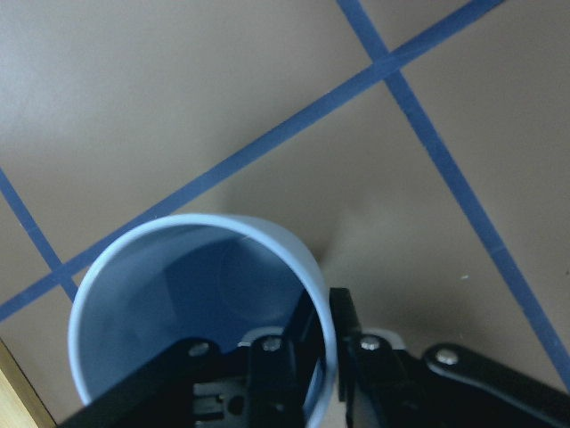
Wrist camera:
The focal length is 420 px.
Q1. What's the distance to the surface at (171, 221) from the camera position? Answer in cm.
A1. 14.3 cm

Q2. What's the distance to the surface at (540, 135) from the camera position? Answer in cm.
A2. 21.5 cm

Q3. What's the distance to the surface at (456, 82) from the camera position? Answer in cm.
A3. 21.6 cm

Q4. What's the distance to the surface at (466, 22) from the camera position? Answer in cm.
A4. 21.1 cm

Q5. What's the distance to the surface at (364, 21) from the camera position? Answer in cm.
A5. 21.8 cm

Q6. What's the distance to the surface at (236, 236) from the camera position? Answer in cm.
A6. 22.3 cm

